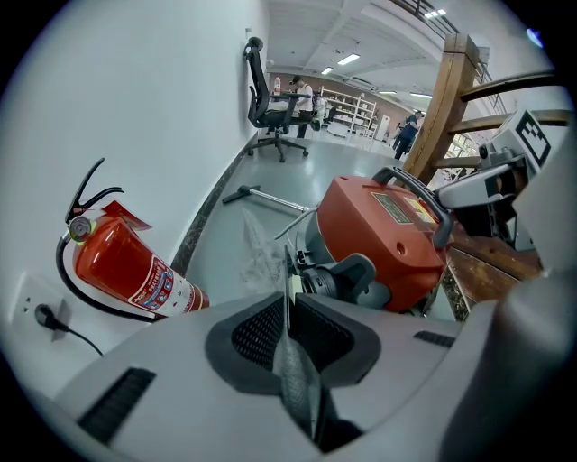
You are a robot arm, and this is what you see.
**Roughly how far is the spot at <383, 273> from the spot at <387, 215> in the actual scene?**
66 mm

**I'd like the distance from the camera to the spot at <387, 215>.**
135 mm

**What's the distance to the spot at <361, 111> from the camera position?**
3661 mm

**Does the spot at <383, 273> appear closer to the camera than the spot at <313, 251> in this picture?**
Yes

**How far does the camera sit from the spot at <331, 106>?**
3950 mm

